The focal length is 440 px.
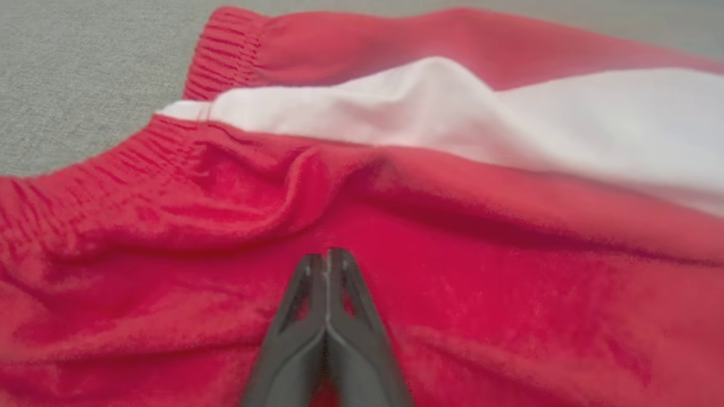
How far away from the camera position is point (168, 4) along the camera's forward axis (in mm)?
225

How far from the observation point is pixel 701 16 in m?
0.190

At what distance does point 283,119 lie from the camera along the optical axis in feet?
0.499

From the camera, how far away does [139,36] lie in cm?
20.4
